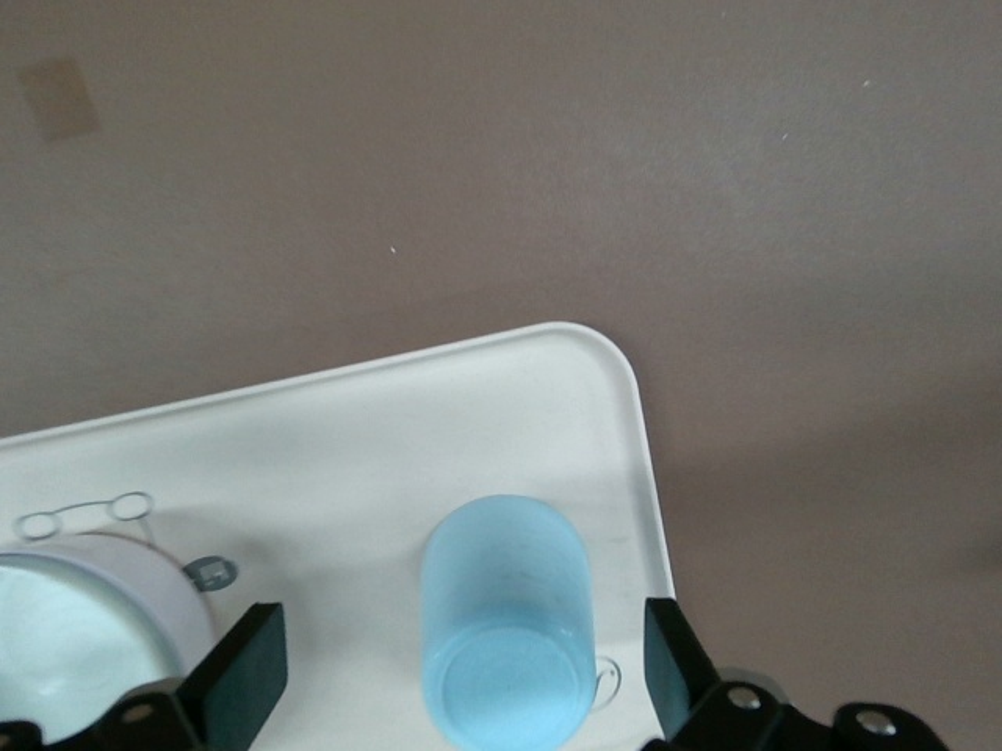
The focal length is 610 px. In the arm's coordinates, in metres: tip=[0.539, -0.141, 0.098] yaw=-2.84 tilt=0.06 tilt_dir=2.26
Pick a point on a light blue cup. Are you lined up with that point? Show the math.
Light blue cup: at (506, 578)
Spot straight below the gripper: (476, 492)
Gap right in the image: about 0.011 m
Gap up in the image: about -0.006 m
Image right, in the arm's axes = (cos(yaw), sin(yaw)) = (cos(-2.84), sin(-2.84)) = (-0.955, -0.297)
Image up, in the arm's axes = (-sin(yaw), cos(yaw)) = (0.297, -0.955)
Move = gap right * image right + gap up * image up = 0.011 * (-0.955, -0.297) + (-0.006) * (0.297, -0.955) = (-0.012, 0.002) m
New position = tip + move = (0.539, -0.141) + (-0.012, 0.002) = (0.527, -0.139) m
Length of the move = sqrt((-0.012)^2 + 0.002^2) = 0.012 m
Lined up (within 0.02 m)? 0.012 < 0.02, so yes
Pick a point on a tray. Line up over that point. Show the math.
Tray: at (315, 481)
Spot straight below the gripper: (476, 492)
Gap right in the image: about -0.070 m
Gap up in the image: about 0.008 m
Image right, in the arm's axes = (cos(yaw), sin(yaw)) = (cos(-2.84), sin(-2.84)) = (-0.955, -0.297)
Image up, in the arm's axes = (-sin(yaw), cos(yaw)) = (0.297, -0.955)
Move = gap right * image right + gap up * image up = -0.070 * (-0.955, -0.297) + 0.008 * (0.297, -0.955) = (0.069, 0.013) m
New position = tip + move = (0.539, -0.141) + (0.069, 0.013) = (0.608, -0.128) m
Length of the move = sqrt(0.069^2 + 0.013^2) = 0.070 m
Lined up to begin with (within 0.02 m)? 0.070 >= 0.02, so no
